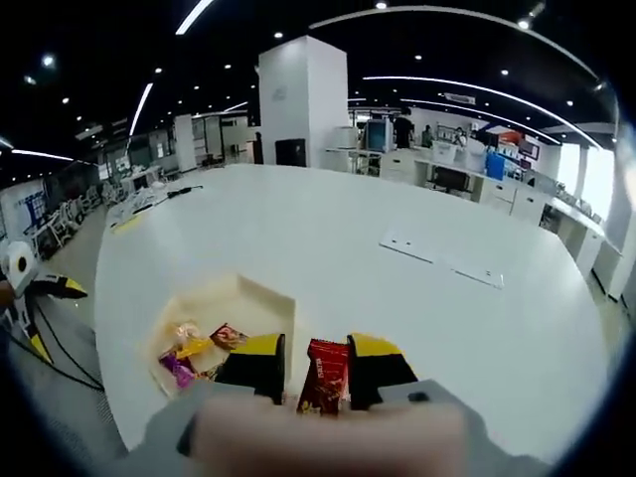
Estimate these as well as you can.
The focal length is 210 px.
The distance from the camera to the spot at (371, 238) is 461 mm.
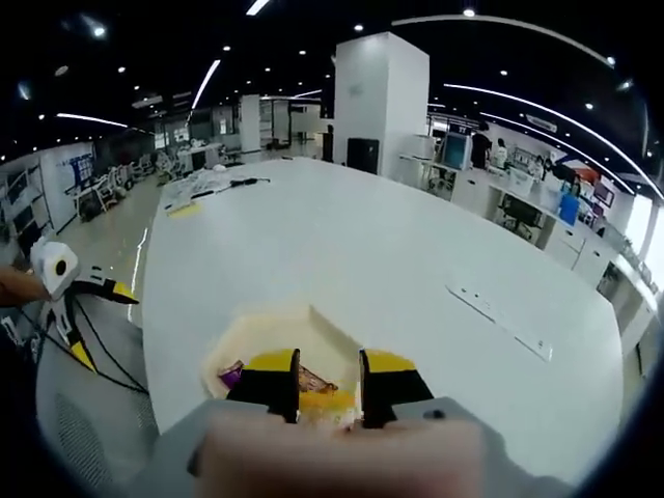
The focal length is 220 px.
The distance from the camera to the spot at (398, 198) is 885 mm.
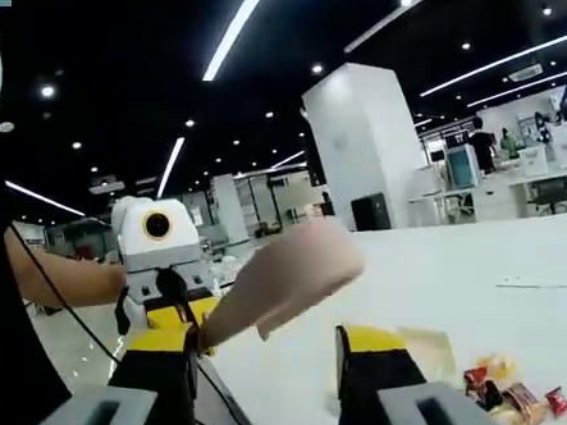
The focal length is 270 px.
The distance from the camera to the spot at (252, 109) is 4033 mm.
